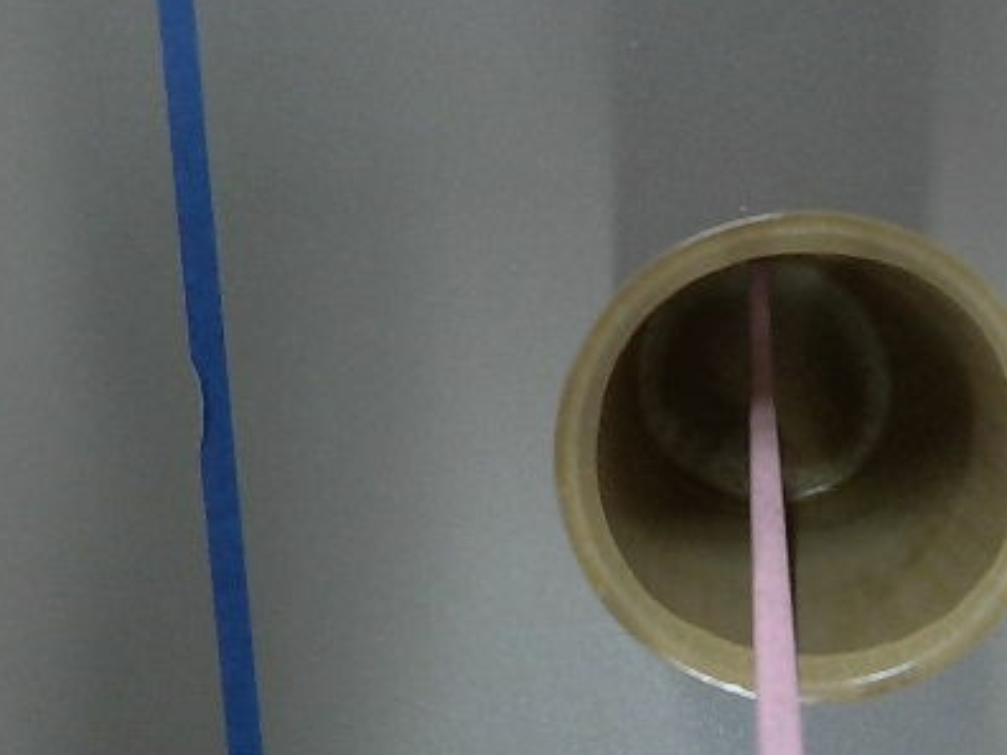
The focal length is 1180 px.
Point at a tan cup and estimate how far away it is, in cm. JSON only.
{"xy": [916, 410], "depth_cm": 27.1}
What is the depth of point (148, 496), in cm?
32.6
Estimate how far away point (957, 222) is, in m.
0.310
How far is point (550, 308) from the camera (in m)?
0.317
